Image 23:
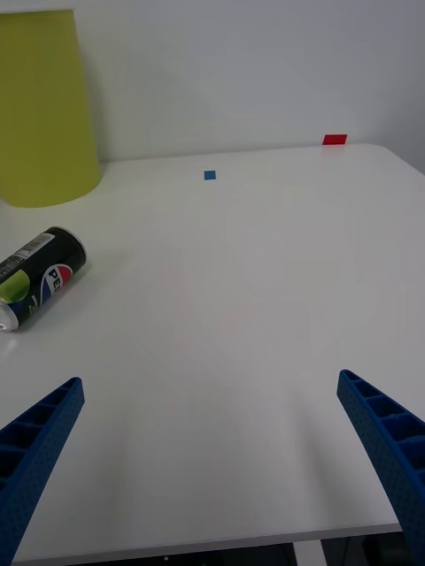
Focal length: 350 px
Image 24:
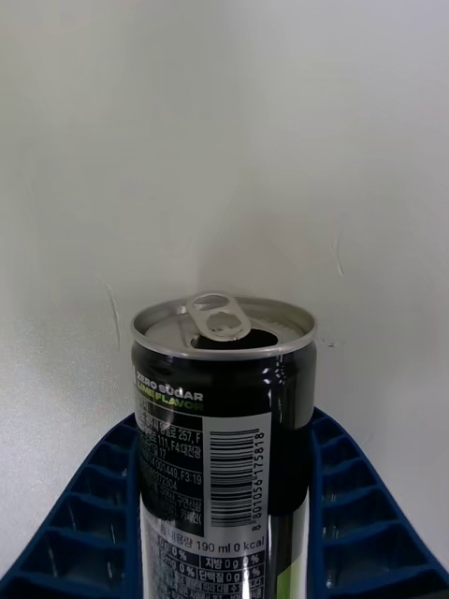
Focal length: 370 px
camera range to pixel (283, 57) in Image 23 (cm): 56.1
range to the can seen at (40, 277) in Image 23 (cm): 31.9
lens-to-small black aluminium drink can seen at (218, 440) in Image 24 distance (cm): 8.9
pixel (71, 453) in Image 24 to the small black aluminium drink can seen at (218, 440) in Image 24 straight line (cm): 9.2
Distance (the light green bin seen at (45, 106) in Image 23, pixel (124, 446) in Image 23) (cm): 42.0
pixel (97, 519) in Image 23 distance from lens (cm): 19.9
